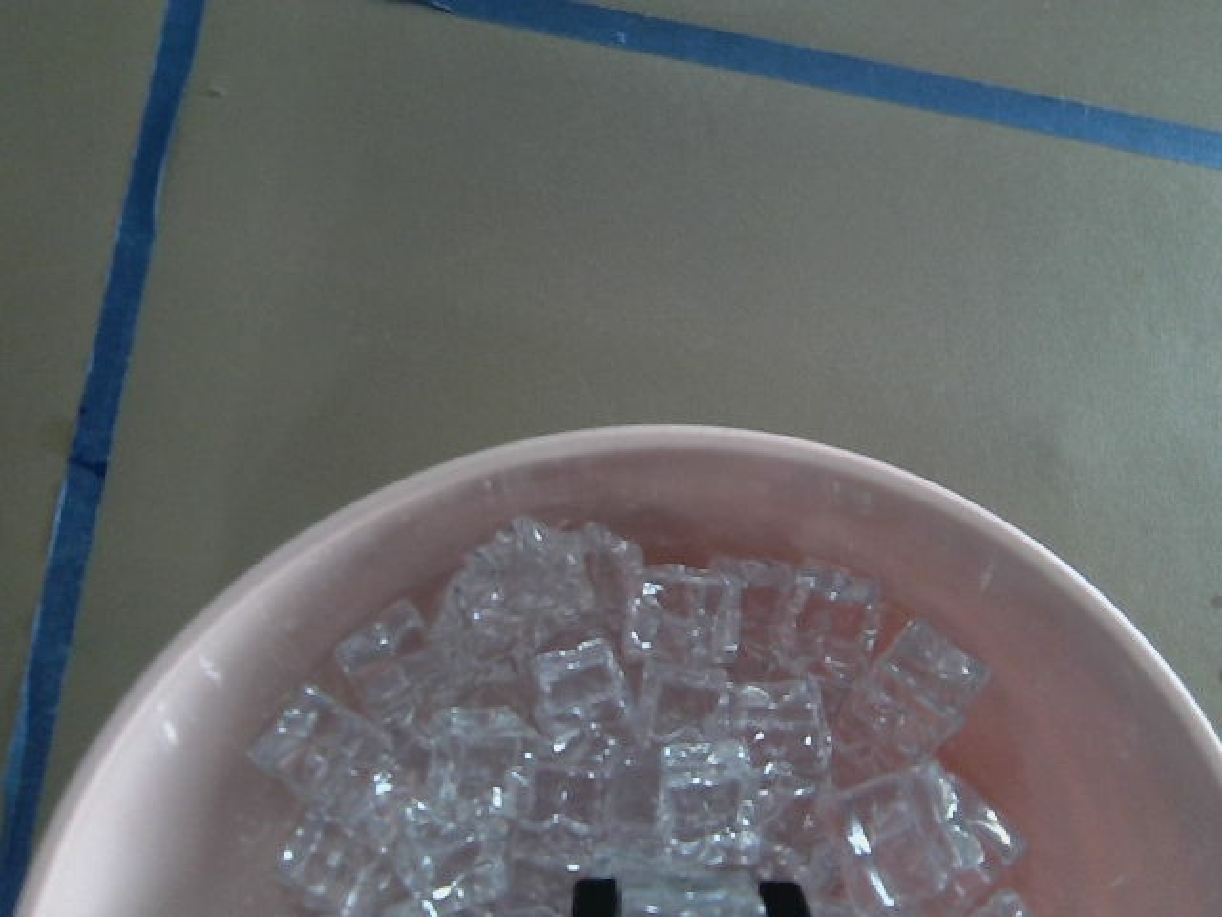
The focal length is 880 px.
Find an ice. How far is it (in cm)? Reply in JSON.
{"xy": [707, 793], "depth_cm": 18.7}
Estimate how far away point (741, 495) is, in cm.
16.0
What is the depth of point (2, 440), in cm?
22.9
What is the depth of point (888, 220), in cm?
24.1
